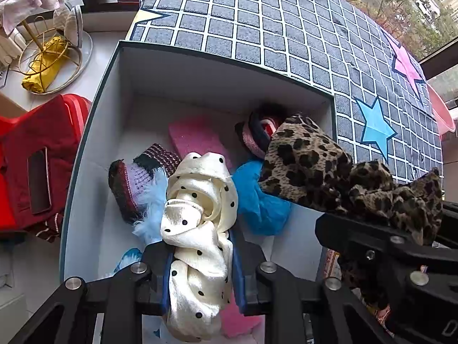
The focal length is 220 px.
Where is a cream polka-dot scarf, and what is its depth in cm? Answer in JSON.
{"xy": [199, 231], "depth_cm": 9.1}
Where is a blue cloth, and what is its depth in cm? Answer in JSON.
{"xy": [257, 199], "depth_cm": 20.5}
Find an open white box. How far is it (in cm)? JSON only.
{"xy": [207, 78], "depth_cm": 19.6}
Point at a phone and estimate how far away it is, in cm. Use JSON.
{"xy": [39, 181], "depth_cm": 44.0}
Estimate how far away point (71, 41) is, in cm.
69.6
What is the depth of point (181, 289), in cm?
7.8
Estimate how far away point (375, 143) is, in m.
0.300
